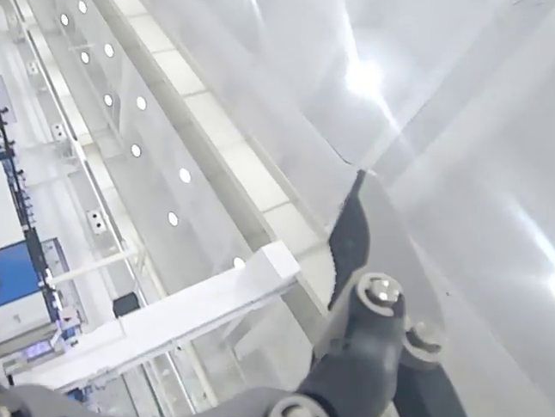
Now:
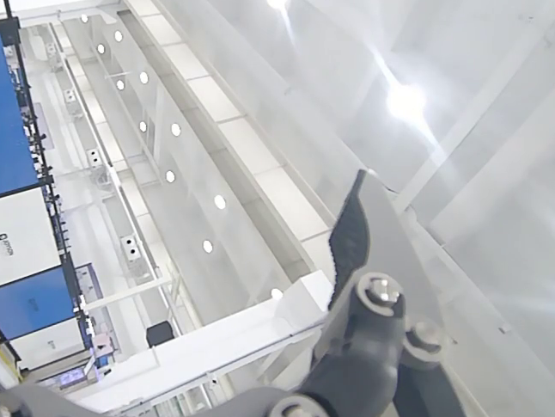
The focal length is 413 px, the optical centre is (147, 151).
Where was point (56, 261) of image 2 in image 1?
[20, 236]
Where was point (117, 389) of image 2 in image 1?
[84, 359]
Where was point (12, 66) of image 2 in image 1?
out of view
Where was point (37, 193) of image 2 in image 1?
out of view
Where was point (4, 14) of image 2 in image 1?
out of view
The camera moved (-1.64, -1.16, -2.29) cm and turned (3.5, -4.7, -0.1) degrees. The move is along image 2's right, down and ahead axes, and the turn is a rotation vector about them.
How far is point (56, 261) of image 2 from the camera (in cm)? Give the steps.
In image 1: (20, 236)
Lens distortion: small
With the camera's turn undone = (20, 236) rotated by (-3.5, 4.7, 0.1) degrees = (55, 260)
Disparity in x = 55 − 56 = -1 px, too small to triangulate
Depth ≈ 418.3 cm
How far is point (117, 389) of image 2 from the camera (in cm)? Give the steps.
In image 1: (84, 359)
Lens distortion: small
With the camera's turn undone = (84, 359) rotated by (-3.5, 4.7, 0.1) degrees = (116, 389)
Disparity in x = 116 − 117 = -1 px, too small to triangulate
Depth ≈ 583.9 cm
